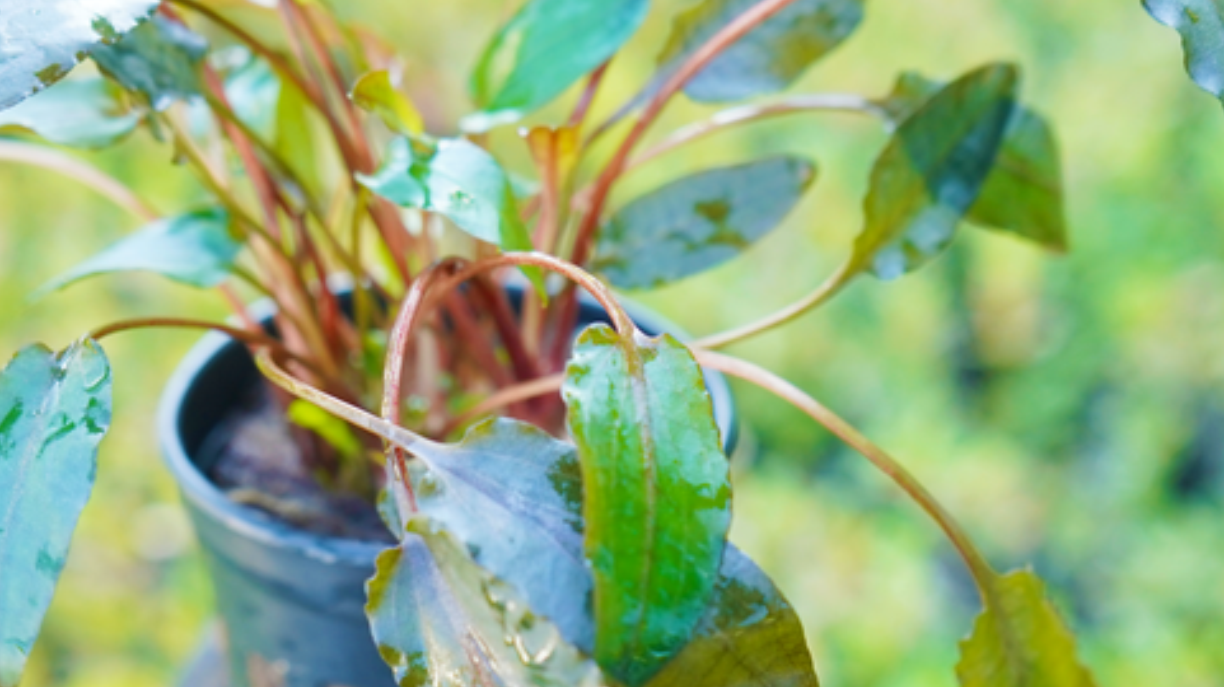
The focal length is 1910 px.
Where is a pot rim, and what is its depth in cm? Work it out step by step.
Pixel: (283, 527)
Edge pixels: (169, 469), (731, 405)
Span in pixels = √((731 - 169)² + (469 - 405)²) = 566 px
Actual span ≈ 5.3 cm
Depth = focal length · actual span / span in pixels = 1910 · 5.3 / 566 = 17.9 cm
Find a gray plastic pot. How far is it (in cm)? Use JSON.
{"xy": [296, 594], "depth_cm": 17.8}
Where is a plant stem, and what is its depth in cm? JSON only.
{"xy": [764, 16], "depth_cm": 18.1}
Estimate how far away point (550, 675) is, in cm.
13.9
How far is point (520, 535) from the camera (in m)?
0.15
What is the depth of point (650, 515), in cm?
14.0
